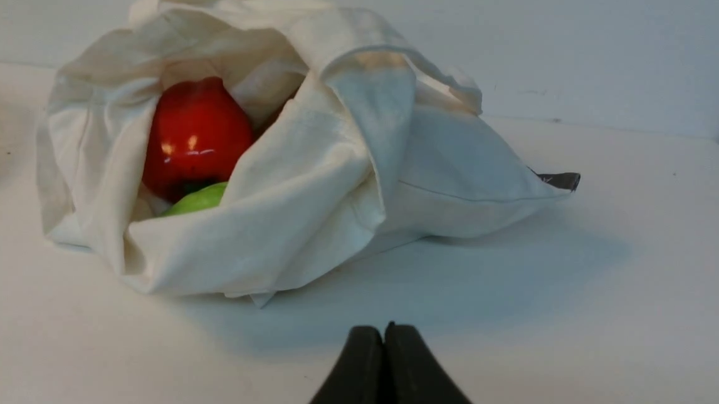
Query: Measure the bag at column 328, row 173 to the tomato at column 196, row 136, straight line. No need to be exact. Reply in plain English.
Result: About 4 inches apart.
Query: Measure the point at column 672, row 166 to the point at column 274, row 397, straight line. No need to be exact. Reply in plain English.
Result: About 14 inches apart.
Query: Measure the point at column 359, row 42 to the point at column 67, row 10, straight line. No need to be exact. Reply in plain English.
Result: About 16 inches apart.
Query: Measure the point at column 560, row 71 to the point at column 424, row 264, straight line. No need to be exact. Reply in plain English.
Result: About 10 inches apart.
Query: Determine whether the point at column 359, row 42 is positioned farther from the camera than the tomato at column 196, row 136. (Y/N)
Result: N
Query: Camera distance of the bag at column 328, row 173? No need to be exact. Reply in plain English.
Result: The camera is 9 inches from the bag at column 328, row 173.
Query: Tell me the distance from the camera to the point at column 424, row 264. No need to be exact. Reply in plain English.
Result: Somewhere near 14 inches.
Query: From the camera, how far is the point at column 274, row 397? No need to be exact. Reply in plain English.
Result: Roughly 10 inches.
